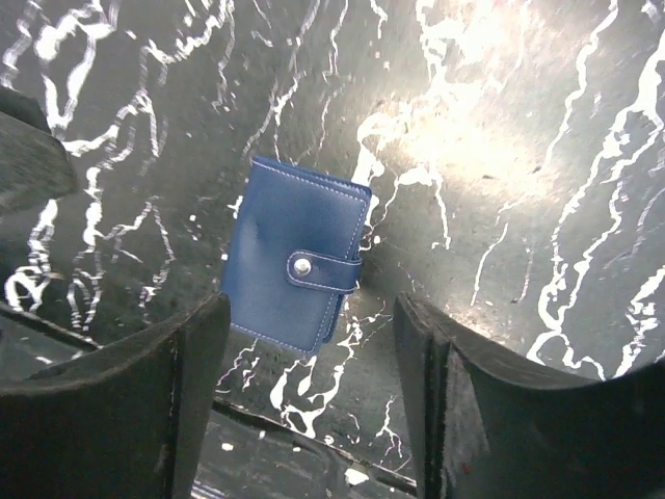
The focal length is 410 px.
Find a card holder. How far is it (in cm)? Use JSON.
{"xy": [292, 269], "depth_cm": 24.2}
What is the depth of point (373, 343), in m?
0.27
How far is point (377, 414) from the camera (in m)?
0.27
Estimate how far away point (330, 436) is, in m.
0.28
